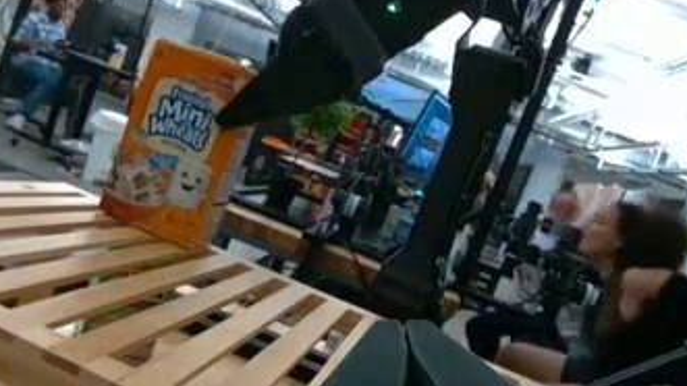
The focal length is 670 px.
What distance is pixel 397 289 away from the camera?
0.736 meters

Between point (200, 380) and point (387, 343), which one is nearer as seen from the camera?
point (387, 343)

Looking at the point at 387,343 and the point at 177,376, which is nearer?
the point at 387,343

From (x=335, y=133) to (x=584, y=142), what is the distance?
308.2cm

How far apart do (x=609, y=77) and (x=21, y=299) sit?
4.981 meters

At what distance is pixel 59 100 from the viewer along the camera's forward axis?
5.197 metres

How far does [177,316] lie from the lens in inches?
11.71

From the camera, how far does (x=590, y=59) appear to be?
475.1cm

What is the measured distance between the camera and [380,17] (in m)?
0.454

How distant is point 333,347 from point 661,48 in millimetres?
4894

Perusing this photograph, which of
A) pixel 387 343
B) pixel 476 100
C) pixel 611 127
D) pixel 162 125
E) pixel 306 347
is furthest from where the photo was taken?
pixel 611 127

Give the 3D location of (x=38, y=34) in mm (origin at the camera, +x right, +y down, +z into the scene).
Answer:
(-2297, -1189, 5144)

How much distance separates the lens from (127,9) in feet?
17.248

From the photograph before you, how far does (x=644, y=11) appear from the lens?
4.588 m

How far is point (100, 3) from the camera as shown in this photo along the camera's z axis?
5.154 metres

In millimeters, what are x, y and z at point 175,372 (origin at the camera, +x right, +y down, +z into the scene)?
(-62, 66, 244)

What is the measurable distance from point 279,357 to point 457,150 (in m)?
0.472

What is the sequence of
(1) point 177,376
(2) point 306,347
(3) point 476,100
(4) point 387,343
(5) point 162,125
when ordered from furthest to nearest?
(3) point 476,100
(5) point 162,125
(2) point 306,347
(1) point 177,376
(4) point 387,343

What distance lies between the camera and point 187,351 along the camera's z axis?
267 mm

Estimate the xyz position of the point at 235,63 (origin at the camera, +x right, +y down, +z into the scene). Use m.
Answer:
(-0.067, -0.080, 0.423)

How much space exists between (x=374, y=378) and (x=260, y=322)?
0.259m

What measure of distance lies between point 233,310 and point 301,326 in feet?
0.161

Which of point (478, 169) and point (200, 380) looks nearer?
point (200, 380)
